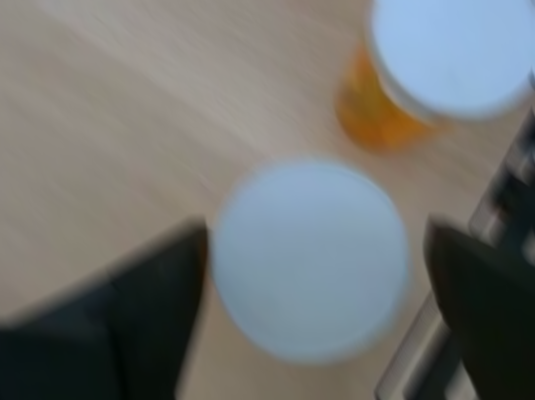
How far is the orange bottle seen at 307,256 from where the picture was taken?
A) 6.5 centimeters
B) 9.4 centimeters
B
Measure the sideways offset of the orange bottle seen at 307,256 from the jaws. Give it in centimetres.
Left 0.4 centimeters
